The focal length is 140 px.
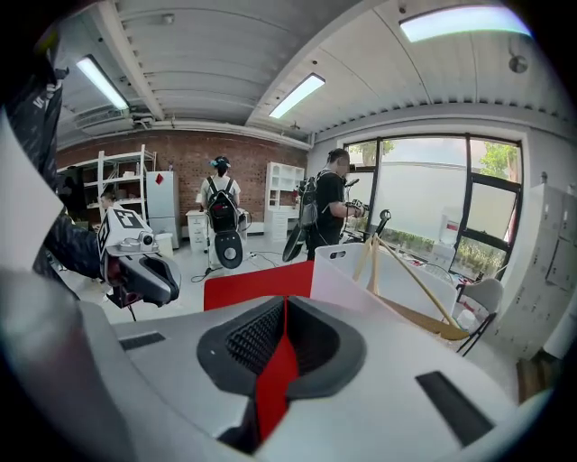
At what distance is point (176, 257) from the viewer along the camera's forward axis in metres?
2.07

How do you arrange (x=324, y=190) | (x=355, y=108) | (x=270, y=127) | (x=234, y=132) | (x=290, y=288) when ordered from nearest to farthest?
(x=290, y=288) → (x=324, y=190) → (x=355, y=108) → (x=234, y=132) → (x=270, y=127)

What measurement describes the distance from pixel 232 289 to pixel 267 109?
328.0 cm

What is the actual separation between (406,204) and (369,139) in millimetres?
1639

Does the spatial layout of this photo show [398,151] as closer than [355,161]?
Yes

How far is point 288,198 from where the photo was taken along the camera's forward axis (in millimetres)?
4006

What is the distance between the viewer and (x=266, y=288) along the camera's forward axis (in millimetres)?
526

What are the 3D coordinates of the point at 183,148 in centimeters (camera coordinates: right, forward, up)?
(-235.8, 241.2, 182.7)

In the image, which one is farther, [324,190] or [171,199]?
[171,199]

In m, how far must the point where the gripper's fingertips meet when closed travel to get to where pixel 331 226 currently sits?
1.10

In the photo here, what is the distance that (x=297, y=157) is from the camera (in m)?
3.88

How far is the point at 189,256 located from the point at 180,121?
8.959ft

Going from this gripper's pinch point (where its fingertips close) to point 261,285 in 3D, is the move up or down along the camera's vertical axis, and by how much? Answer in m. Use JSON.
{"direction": "down", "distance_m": 0.186}

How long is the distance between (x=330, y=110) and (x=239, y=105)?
176.5 cm

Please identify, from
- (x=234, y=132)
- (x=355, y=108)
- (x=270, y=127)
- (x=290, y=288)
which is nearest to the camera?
(x=290, y=288)

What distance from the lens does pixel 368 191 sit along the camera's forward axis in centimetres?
276.5

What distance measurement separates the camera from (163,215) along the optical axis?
212.7cm

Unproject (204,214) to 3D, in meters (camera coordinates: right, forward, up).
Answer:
(-1.654, 2.489, 0.283)

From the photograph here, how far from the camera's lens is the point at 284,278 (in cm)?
60.8

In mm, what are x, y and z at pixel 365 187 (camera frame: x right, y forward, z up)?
(1814, 2824, 949)

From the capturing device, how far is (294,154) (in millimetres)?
3798

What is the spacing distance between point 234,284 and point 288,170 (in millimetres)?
3588

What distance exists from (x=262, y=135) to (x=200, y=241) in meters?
2.78

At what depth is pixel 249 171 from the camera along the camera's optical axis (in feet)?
10.97

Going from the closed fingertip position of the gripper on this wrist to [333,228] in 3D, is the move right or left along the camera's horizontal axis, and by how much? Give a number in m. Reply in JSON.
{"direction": "right", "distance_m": 0.409}

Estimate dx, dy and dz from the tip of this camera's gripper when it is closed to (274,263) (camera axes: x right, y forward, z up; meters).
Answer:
(-0.211, 2.265, -0.577)

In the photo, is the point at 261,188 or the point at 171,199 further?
the point at 261,188
